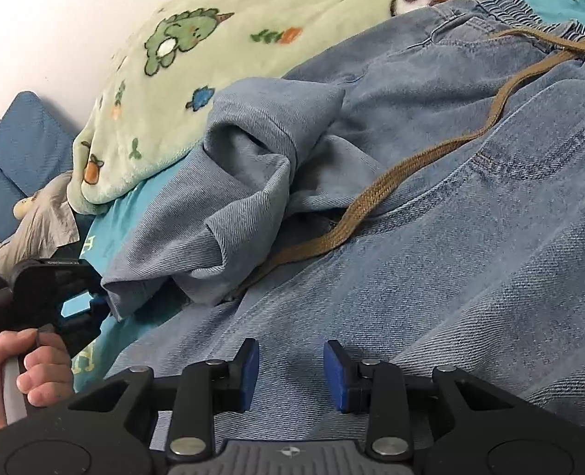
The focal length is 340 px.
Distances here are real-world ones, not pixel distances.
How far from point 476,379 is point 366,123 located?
236mm

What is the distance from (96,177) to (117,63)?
33.4 cm

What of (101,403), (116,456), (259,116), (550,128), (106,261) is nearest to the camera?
(116,456)

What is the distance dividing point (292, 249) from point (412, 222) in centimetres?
7.7

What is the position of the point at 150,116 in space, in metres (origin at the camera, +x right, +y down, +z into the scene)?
(-0.245, -0.214, 0.538)

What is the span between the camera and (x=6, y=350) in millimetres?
176

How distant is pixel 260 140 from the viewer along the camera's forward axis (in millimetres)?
219

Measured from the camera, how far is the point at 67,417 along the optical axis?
54mm

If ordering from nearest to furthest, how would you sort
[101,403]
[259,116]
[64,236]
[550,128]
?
[101,403], [550,128], [259,116], [64,236]

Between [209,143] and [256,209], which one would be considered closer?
[256,209]

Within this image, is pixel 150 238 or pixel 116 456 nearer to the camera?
pixel 116 456

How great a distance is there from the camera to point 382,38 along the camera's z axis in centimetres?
31.5

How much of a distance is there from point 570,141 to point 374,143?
0.489ft

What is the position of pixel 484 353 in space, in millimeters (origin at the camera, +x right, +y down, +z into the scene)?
(70, 41, 106)

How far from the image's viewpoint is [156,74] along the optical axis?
54.3 centimetres

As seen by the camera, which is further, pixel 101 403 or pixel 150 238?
pixel 150 238

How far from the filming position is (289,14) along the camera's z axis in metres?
0.469

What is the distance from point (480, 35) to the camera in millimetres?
224

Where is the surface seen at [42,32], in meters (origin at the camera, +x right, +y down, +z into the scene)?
(-0.867, -0.744, 0.801)

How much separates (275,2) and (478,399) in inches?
24.55

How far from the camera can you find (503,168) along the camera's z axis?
156 millimetres

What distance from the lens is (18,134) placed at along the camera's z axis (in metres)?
0.936

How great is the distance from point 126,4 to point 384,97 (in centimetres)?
106.1
